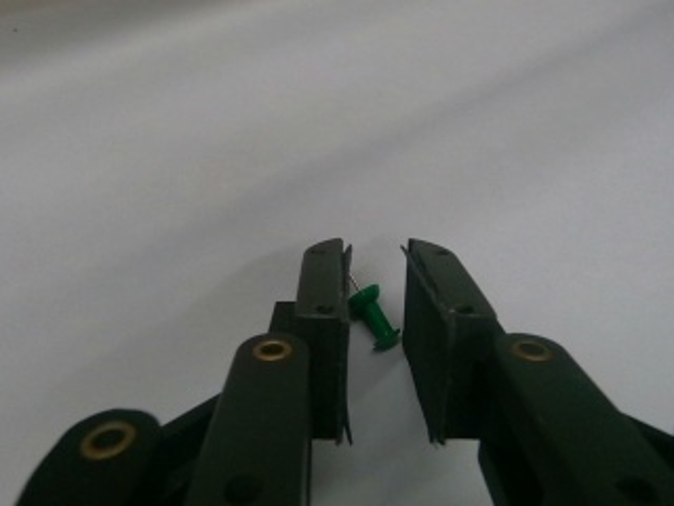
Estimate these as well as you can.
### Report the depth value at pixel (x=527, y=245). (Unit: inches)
5.1 in

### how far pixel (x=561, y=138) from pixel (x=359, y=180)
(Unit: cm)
7.1 cm

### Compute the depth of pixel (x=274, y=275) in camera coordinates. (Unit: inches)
4.6 in

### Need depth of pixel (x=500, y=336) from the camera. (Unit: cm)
7.3 cm

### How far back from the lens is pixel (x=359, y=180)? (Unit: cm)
13.3 cm

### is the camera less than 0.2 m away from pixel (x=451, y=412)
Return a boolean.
True

